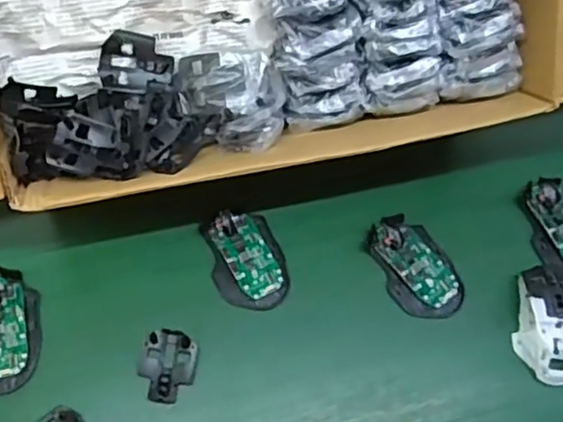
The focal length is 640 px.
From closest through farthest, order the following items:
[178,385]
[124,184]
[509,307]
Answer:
[124,184] < [178,385] < [509,307]

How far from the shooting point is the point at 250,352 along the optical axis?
0.617 m

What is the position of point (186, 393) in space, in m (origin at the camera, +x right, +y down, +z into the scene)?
(-0.089, 0.171, 0.597)

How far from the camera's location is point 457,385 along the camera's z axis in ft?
2.055

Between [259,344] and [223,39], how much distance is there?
29.5cm

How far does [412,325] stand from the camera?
640 millimetres

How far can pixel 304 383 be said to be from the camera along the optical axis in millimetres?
610

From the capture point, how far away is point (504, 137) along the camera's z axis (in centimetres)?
70.2

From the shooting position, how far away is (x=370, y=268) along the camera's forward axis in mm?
660

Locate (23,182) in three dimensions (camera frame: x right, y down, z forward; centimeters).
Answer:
(-22.1, -2.4, 54.0)

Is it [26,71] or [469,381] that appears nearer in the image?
[26,71]

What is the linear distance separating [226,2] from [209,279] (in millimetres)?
270

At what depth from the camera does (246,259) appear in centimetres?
64.6

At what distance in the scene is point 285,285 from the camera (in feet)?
2.111

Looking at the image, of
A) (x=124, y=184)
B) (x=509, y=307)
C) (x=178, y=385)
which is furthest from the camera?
(x=509, y=307)

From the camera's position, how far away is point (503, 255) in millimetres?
675

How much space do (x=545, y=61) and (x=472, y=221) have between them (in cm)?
17.9

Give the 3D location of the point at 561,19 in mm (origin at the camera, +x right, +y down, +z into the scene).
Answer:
(248, -170, 570)

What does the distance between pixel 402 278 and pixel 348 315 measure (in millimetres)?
69

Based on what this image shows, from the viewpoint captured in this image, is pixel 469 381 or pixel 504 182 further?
pixel 504 182

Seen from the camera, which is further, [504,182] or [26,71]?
[504,182]

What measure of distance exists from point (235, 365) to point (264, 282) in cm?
8.5

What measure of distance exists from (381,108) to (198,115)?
0.571 ft
